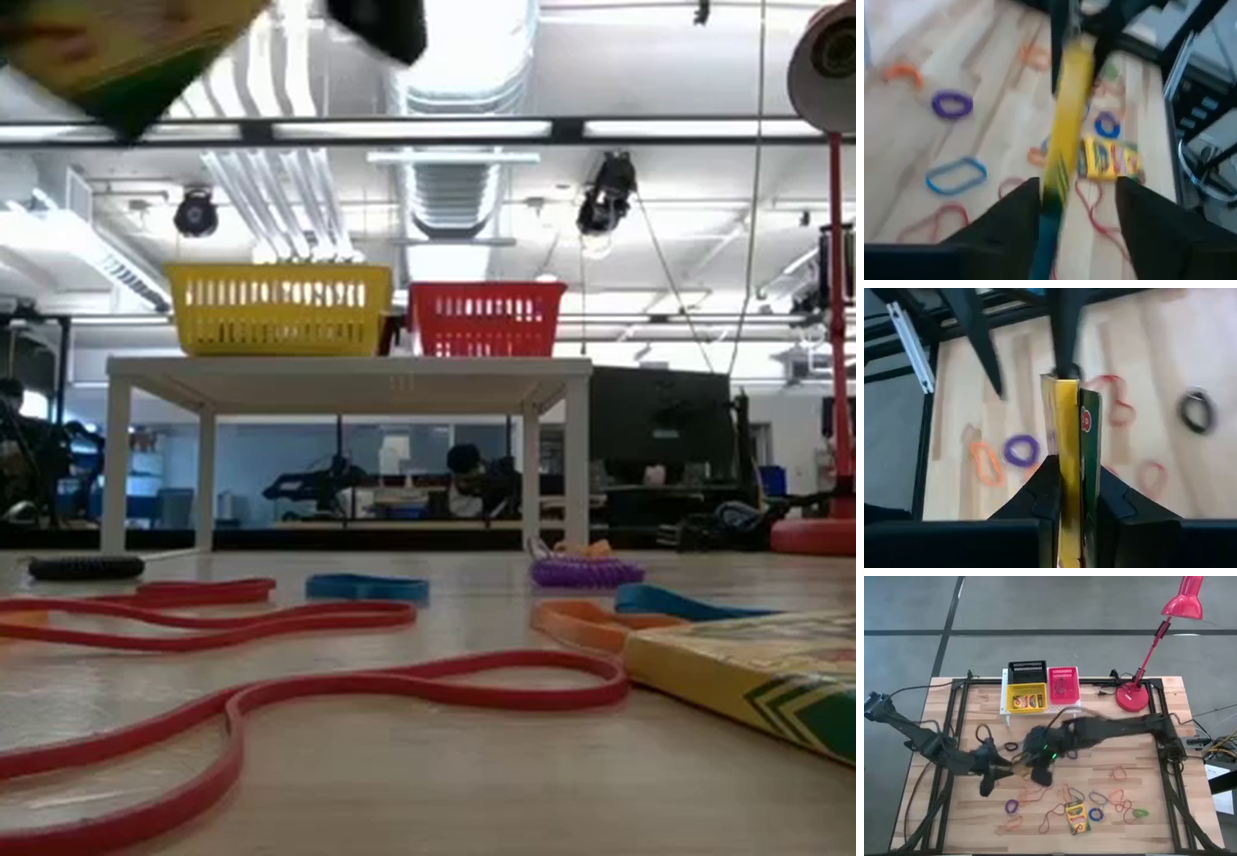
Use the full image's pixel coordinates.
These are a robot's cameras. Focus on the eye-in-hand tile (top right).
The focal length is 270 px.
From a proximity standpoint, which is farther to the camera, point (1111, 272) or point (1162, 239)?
point (1111, 272)

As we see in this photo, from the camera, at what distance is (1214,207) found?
1.65 m

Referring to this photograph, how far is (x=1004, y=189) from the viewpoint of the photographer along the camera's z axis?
348 mm

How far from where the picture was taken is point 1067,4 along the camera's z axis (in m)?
0.11

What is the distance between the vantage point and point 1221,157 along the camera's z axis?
5.099ft

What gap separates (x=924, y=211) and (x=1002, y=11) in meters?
0.46

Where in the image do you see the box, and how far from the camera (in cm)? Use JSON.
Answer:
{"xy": [1066, 112], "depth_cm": 11.2}

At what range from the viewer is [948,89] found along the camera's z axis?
0.41 metres

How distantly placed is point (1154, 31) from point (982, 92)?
579 mm

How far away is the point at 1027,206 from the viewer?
7.8cm

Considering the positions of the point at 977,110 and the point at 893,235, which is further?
the point at 977,110

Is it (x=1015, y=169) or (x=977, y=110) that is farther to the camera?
(x=977, y=110)

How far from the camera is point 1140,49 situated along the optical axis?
66.9 cm

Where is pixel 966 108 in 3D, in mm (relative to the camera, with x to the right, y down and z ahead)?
(-122, -46, 396)

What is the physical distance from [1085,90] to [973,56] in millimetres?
406

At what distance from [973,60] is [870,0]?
0.664 ft

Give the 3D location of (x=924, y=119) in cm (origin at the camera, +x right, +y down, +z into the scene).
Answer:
(-17.0, -2.8, 36.7)

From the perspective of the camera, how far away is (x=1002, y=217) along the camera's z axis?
7.0cm
